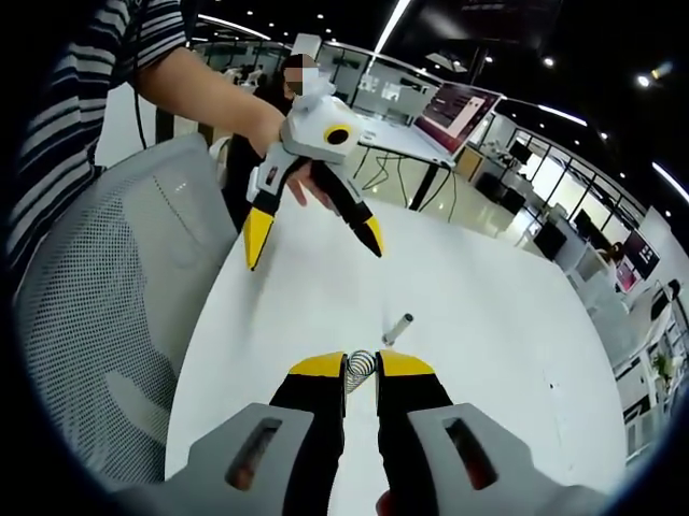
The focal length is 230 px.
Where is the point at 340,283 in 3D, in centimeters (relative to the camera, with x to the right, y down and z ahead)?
(-1.8, 4.0, 32.1)

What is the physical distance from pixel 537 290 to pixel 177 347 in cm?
81.0

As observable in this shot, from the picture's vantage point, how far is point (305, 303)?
27.7 centimetres

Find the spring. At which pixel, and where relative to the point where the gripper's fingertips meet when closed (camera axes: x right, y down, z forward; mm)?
(362,362), offset (1, -2, -10)

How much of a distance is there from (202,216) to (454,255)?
0.489 m

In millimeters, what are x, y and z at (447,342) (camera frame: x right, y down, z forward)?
(136, 127, 293)

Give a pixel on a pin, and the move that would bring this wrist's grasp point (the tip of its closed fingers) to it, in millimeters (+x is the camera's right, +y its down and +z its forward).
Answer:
(396, 328), offset (45, 22, 122)

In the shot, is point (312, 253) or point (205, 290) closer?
point (205, 290)

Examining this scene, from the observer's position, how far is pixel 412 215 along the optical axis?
21.84 inches

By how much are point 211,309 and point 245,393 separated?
4.27 inches

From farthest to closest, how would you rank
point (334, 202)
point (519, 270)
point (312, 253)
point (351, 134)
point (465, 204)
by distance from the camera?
point (465, 204) > point (519, 270) > point (312, 253) > point (334, 202) > point (351, 134)

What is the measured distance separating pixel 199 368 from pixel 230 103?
0.305 metres

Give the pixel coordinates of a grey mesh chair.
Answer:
(97, 321)

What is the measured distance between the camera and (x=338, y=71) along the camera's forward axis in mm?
4117

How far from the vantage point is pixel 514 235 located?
10.821ft

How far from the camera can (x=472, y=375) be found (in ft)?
0.843

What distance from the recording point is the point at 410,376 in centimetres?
7.9

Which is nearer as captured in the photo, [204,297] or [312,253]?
[204,297]

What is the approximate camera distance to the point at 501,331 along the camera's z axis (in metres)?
0.339

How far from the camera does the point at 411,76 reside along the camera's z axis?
13.066 ft
